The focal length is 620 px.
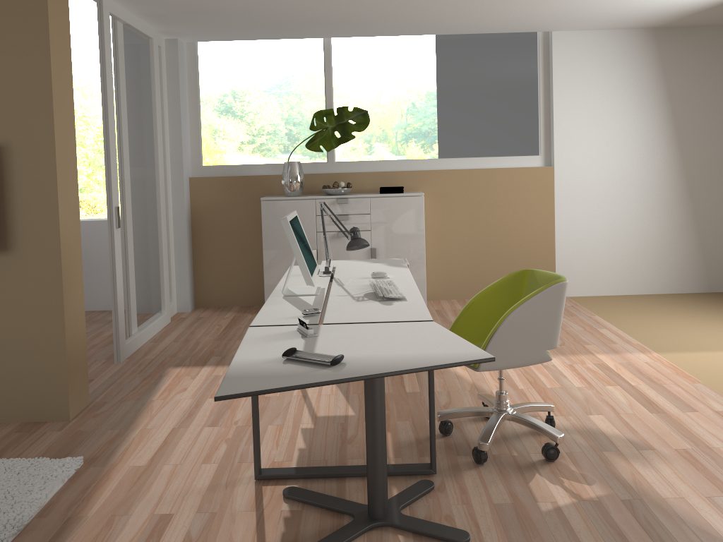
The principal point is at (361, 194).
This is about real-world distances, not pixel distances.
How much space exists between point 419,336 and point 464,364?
339 mm

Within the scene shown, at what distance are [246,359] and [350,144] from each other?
165 inches

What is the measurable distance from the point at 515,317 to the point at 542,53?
4.02 meters

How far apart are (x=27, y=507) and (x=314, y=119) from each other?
170 inches

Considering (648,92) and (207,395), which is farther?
(648,92)

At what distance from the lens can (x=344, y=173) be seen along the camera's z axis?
20.2 ft

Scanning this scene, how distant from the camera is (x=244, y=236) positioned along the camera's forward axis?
6.18m

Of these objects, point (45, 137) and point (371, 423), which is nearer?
point (371, 423)

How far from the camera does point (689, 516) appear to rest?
237 cm

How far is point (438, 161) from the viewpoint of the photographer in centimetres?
624

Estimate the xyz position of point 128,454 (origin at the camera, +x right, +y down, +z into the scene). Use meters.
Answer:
(-1.14, 1.27, 3.04)

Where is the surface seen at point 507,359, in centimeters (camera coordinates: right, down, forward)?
(67, 76, 285)

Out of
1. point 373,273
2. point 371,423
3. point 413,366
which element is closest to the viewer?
point 413,366

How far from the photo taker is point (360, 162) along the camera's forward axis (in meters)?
6.23

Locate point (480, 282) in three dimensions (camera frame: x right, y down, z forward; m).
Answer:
(1.19, 0.88, 6.21)

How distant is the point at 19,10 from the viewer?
336 cm

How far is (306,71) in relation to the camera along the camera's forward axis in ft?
20.4

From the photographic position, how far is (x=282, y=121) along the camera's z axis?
6231mm

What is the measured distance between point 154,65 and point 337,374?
4.19 meters

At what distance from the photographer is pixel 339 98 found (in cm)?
622

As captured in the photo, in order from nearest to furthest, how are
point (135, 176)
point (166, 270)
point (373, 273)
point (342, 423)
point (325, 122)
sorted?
1. point (342, 423)
2. point (373, 273)
3. point (135, 176)
4. point (166, 270)
5. point (325, 122)

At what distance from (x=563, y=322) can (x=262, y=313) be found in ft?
10.6

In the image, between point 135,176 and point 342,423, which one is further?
point 135,176
